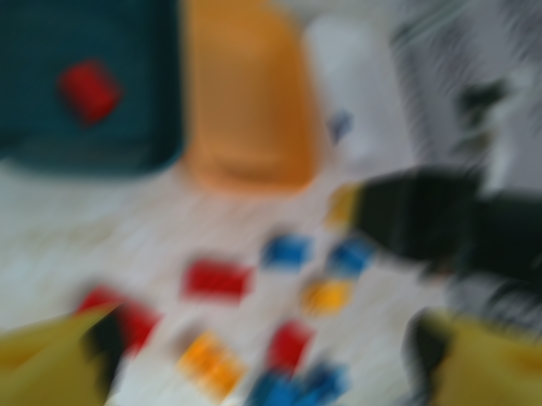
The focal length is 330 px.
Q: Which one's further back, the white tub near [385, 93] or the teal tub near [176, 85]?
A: the white tub
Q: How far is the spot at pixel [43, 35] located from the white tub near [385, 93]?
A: 45.9 cm
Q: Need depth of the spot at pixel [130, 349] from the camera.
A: 28.5 cm
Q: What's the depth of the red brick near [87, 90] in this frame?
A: 29.8 cm
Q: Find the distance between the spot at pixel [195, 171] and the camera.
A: 32.6 cm
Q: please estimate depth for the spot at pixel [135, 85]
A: 35.6 cm
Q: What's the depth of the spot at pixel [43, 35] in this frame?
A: 31.6 cm
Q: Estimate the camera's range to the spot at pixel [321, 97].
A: 43.1 cm
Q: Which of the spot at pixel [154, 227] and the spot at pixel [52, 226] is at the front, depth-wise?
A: the spot at pixel [52, 226]
